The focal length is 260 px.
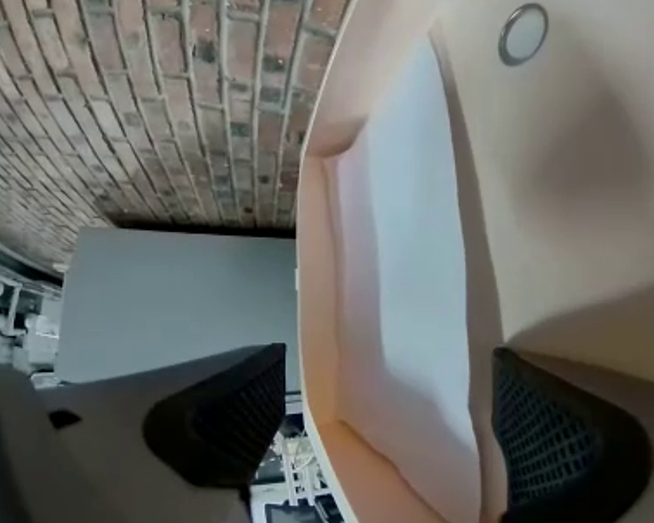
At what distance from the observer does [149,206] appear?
2.623 feet

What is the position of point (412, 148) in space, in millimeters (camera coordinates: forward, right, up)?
(156, 55, 75)

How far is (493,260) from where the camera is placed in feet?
0.314

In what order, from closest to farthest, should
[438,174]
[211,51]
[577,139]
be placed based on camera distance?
[577,139] < [438,174] < [211,51]

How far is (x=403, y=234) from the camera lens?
0.556 ft

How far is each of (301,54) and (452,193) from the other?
382 millimetres

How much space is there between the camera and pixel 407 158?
163 millimetres

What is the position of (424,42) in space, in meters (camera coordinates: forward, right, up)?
(0.132, 0.060, 0.148)

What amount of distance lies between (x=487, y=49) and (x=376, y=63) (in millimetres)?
101

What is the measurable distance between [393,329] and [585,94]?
0.176m

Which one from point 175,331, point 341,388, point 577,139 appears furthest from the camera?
point 175,331

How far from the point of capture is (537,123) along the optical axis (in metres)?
0.068

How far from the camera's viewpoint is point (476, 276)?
4.18 inches

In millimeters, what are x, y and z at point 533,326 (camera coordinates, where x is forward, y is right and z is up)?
(77, 74, -26)

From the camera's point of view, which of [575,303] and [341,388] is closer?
[575,303]

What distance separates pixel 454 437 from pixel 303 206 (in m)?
0.216

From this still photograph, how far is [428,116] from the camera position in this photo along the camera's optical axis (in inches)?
5.38

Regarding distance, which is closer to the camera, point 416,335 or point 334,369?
point 416,335

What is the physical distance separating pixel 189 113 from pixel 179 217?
0.501 m

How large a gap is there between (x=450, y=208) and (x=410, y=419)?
0.139 metres

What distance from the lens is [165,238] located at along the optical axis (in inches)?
32.05

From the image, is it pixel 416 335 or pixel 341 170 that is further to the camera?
pixel 341 170

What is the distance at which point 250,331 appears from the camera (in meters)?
0.787
